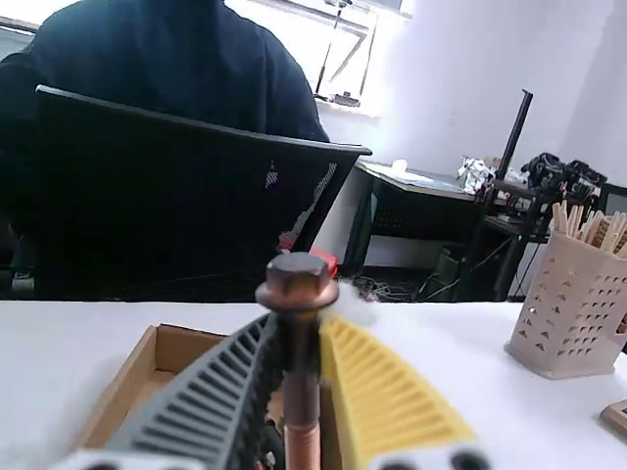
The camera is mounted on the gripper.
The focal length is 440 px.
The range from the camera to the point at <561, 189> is 66.2 inches.
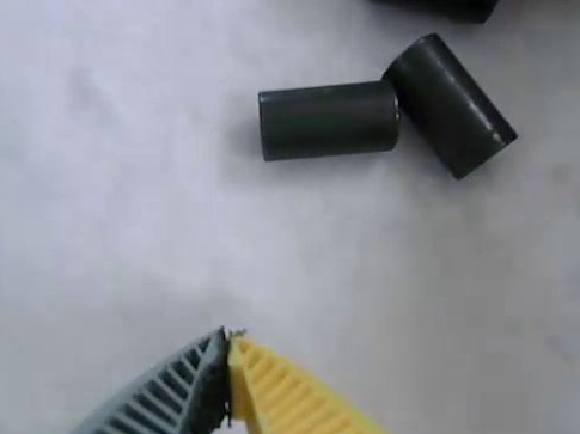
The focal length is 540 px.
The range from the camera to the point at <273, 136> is 5.3 inches.
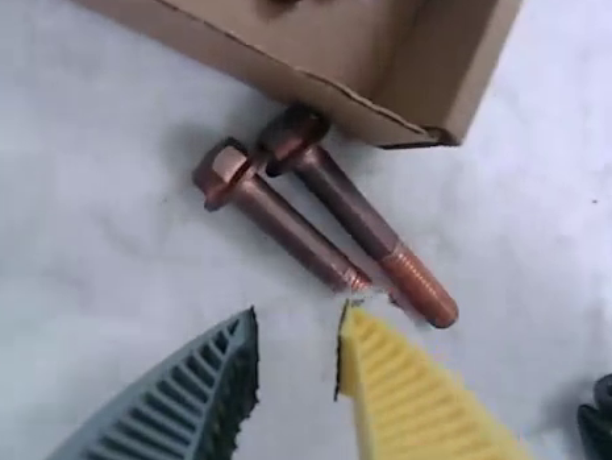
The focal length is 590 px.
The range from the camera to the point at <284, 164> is 5.8 inches.
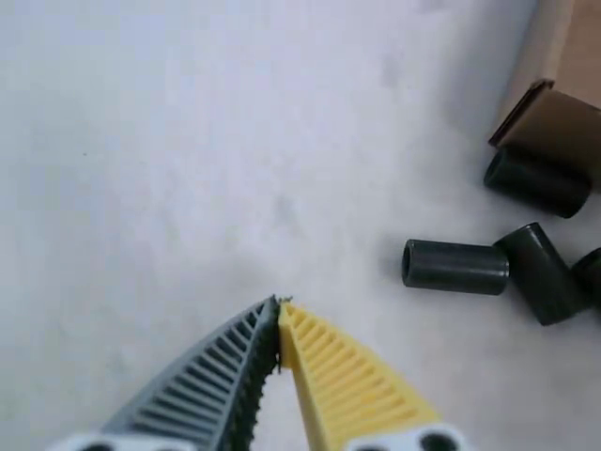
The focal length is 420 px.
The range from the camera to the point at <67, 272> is 6.5 inches.
